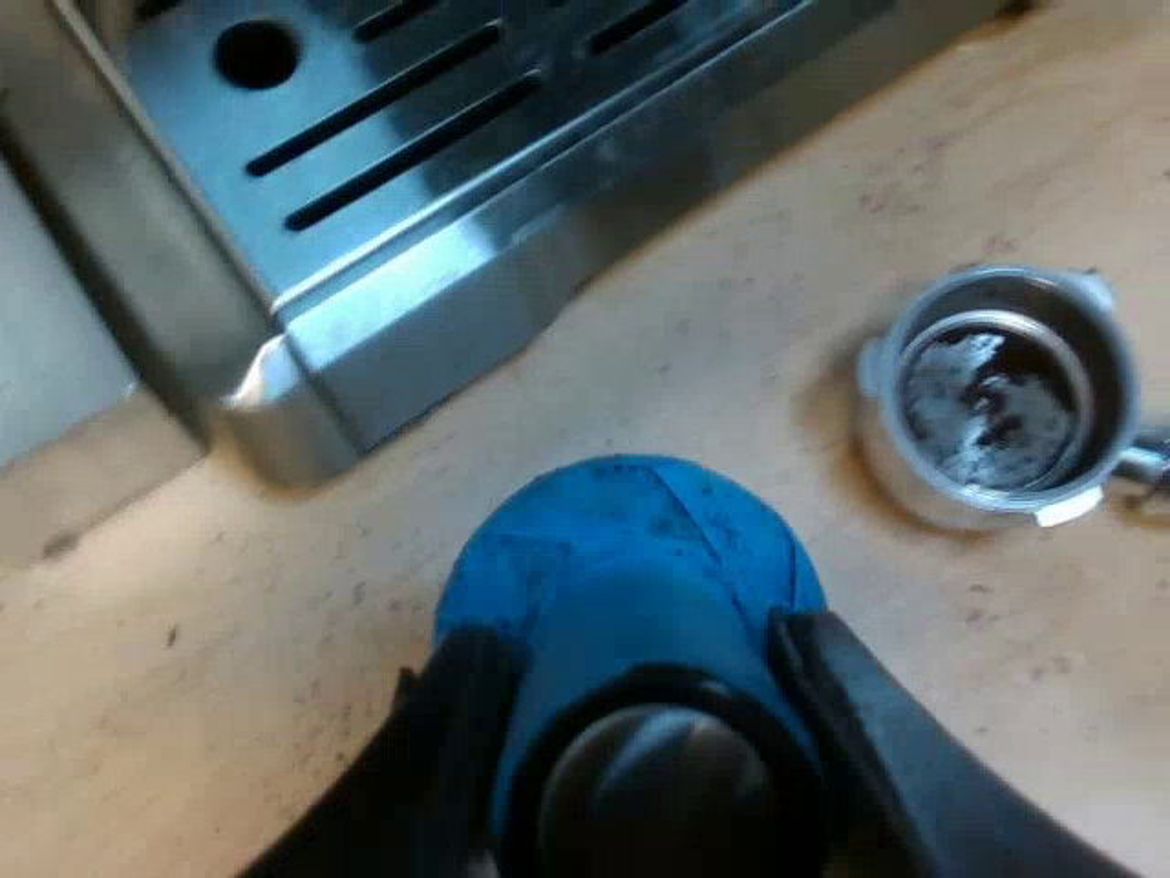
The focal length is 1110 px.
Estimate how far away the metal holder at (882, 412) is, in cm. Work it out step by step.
Physical size ≈ 6.3 cm
Edge pixels: (998, 266), (998, 527)
Apparent size = 527 − 266 = 261 px
Depth = focal length × physical size ÷ apparent size = 1110 × 6.3 ÷ 261 = 26.8 cm
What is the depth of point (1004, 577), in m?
0.291
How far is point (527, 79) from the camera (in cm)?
25.8
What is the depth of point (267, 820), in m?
0.263
